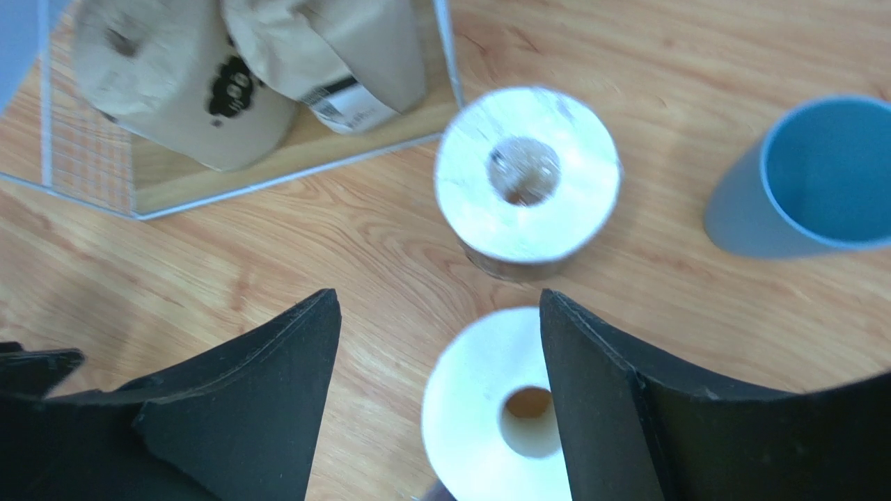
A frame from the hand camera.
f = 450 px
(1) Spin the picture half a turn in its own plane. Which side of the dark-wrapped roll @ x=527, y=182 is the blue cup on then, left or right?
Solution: left
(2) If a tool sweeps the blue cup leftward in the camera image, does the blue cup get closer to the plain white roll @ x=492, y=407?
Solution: yes
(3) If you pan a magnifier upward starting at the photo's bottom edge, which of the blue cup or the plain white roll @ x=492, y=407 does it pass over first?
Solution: the plain white roll
